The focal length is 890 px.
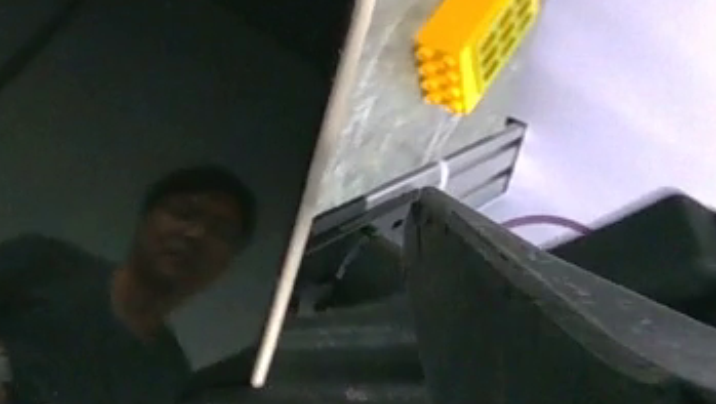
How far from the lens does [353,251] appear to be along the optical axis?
0.58m

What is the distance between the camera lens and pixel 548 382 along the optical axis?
0.328 ft

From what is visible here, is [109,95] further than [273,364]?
No

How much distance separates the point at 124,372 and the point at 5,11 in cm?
10.2

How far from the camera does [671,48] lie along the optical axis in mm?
740

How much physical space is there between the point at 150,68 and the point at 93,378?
0.299 feet

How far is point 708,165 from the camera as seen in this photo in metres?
0.75

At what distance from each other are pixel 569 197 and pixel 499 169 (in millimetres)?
62

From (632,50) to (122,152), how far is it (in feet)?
2.21

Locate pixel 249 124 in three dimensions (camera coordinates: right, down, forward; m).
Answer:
(-0.017, -0.012, 0.139)

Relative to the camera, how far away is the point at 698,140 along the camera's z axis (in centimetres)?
75.1

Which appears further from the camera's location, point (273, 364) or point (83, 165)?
point (273, 364)

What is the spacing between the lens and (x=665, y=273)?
8.23 inches

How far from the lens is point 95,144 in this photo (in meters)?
0.14

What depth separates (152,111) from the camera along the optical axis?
0.13 metres

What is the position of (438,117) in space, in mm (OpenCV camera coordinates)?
(53, -61, 649)

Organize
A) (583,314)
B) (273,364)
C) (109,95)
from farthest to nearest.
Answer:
(273,364)
(109,95)
(583,314)

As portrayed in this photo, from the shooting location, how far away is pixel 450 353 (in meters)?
0.13

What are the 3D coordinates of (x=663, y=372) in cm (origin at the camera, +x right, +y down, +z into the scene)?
(2.5, 1.4, 8.2)

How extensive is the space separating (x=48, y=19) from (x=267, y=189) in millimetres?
53

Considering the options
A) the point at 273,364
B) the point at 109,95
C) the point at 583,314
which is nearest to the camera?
the point at 583,314

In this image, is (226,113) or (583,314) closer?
(583,314)

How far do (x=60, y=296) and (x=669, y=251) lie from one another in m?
0.13
